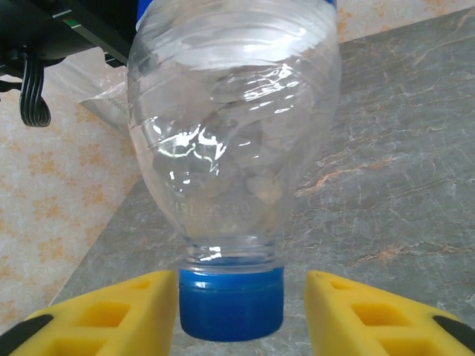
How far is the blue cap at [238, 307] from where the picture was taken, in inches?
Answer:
3.0 inches
